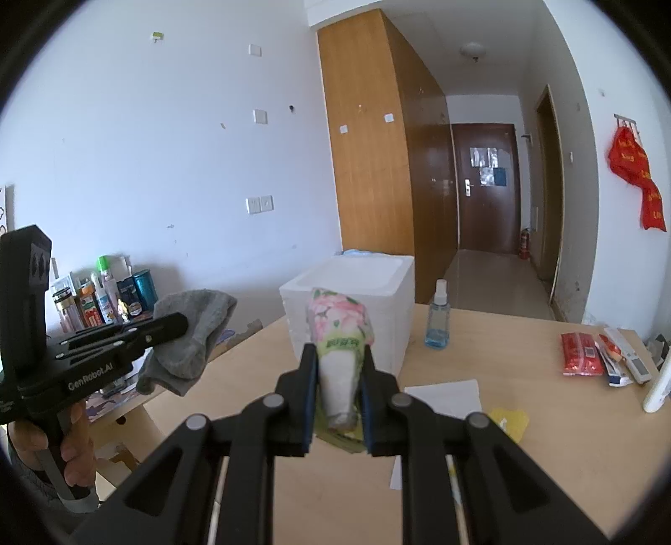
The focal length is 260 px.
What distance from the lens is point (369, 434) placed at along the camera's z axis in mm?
70

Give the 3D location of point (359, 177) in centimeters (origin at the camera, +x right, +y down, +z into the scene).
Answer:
(16.5, -77.6, 172.1)

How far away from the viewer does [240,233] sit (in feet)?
4.04

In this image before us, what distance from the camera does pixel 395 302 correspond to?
1.033ft

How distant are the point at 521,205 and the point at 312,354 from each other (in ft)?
13.61

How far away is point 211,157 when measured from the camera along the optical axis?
1.01 meters

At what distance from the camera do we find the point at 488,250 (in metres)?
3.49

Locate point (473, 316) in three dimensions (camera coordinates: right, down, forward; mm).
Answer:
(312, 71, 524)

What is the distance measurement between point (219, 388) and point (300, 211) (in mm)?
1346

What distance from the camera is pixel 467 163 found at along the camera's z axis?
10.489ft

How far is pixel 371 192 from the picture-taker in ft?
5.64

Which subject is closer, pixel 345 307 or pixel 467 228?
pixel 345 307

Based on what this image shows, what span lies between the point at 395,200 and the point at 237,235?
1044mm

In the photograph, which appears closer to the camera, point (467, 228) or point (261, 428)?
point (261, 428)

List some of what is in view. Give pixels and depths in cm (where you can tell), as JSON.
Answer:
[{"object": "blue spray bottle", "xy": [438, 317], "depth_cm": 42.6}, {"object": "floral tissue pack", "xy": [340, 331], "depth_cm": 11.0}, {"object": "foam box", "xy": [357, 289]}]

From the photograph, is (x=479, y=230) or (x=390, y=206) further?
(x=479, y=230)

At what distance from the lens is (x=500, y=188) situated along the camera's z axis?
10.009 ft

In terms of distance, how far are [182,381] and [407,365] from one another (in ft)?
1.16
